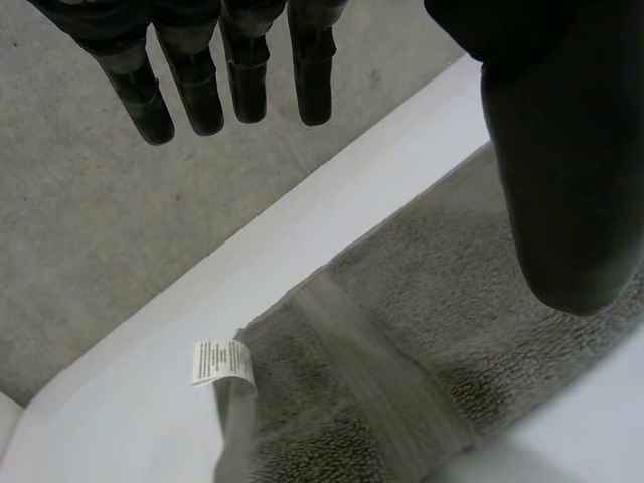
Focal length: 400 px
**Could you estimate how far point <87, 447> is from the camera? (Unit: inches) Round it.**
It's 15 inches away.

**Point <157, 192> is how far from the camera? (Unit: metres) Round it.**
0.61 metres, roughly.

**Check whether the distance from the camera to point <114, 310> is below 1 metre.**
yep

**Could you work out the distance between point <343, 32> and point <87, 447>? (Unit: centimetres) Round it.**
About 71 centimetres apart.

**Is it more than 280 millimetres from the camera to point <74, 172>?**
yep

